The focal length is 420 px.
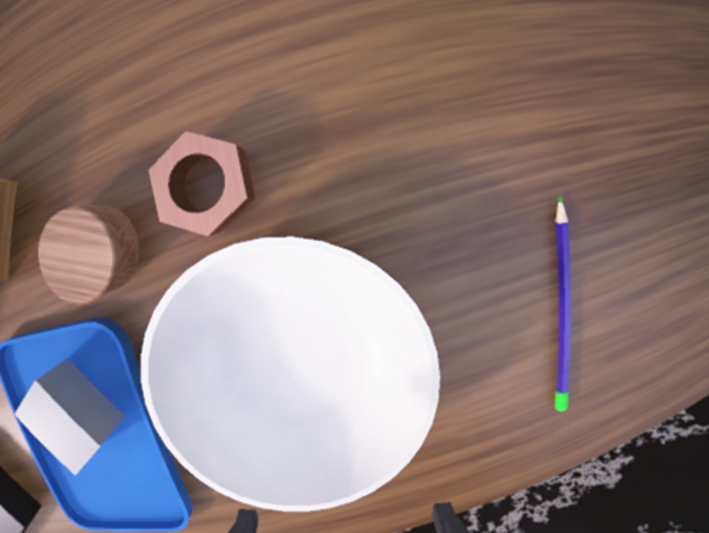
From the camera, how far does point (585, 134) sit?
0.186 meters

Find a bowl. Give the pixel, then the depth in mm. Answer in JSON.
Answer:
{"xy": [289, 374], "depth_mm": 191}

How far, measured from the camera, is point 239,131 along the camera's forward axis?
177mm

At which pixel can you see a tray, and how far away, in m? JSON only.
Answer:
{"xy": [133, 453], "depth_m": 0.195}

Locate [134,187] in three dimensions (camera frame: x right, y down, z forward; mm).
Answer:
(-103, -39, 177)

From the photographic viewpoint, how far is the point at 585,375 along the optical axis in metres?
0.207

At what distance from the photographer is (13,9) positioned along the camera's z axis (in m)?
0.154

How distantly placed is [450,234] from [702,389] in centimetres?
22.7

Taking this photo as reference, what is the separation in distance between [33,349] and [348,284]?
17.8 cm

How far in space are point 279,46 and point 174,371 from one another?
0.503ft

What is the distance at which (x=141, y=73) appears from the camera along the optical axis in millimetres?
169

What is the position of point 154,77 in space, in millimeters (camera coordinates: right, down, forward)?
(-93, -91, 170)

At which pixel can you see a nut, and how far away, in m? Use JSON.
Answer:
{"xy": [177, 173], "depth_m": 0.166}

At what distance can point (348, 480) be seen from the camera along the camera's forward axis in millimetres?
176

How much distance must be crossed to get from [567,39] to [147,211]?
0.739 feet

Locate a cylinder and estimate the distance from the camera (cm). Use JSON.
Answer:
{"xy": [87, 252], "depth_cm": 15.4}

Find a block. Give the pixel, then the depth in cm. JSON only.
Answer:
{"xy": [69, 415], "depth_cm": 15.7}

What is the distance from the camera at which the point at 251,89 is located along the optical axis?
0.174 metres

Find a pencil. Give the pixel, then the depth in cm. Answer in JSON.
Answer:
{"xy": [564, 307], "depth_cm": 19.3}

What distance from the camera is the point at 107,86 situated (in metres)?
0.168
